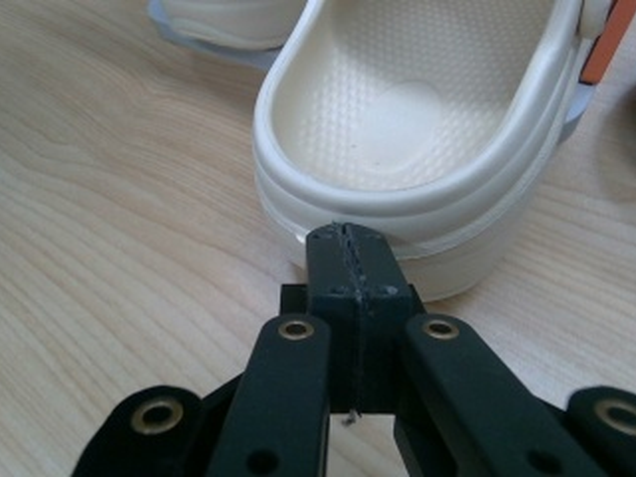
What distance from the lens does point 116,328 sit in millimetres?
166

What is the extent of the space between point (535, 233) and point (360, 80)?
8.4cm

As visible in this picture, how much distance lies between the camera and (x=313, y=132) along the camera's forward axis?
0.14 metres

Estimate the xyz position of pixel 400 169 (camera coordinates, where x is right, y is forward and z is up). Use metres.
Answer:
(0.025, 0.131, 0.021)

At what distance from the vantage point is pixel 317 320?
2.93 inches

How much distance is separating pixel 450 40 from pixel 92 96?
195 millimetres

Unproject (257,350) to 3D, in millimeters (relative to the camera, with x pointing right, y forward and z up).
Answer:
(-9, 67, -17)

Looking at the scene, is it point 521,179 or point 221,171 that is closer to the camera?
point 521,179

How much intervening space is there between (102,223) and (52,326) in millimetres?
49

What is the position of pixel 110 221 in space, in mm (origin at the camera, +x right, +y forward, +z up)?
(-94, 193, 8)

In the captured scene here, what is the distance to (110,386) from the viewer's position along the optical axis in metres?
0.16

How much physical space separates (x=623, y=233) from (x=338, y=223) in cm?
11.2

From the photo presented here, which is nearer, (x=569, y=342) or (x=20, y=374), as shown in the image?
(x=569, y=342)

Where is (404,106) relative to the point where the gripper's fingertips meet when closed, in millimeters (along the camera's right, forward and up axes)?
(23, 35, 51)

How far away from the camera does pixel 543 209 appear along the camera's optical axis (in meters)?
0.16

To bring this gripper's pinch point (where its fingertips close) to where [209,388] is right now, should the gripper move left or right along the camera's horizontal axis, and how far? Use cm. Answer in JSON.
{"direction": "left", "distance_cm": 4.4}

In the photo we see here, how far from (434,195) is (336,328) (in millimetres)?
36

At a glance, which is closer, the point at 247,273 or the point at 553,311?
the point at 553,311

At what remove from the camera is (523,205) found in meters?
0.11

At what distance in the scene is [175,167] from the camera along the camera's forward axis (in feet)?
0.66

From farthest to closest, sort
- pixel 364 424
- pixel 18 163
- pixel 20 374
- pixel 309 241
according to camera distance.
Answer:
pixel 18 163
pixel 20 374
pixel 364 424
pixel 309 241

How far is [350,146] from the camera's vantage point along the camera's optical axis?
0.14 metres

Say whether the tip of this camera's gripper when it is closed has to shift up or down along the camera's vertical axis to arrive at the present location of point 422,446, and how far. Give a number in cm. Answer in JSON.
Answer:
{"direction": "down", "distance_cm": 2.7}

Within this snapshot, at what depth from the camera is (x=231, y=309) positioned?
16.3 centimetres

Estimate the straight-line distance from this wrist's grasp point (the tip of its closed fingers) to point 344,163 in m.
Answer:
0.04

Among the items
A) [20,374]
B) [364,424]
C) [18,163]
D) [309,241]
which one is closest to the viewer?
[309,241]

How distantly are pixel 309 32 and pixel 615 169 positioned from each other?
125mm
